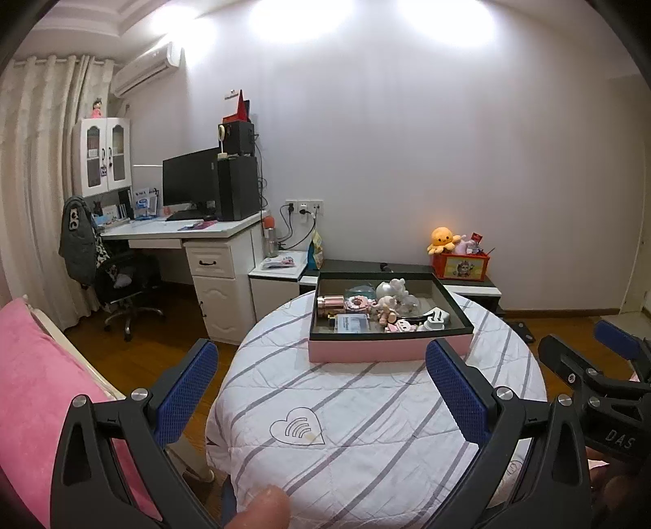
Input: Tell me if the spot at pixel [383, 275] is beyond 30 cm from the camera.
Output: Yes
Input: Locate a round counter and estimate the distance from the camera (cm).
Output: [366, 407], 29.7 cm
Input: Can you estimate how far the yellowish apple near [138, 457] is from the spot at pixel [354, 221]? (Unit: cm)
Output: No yellowish apple visible
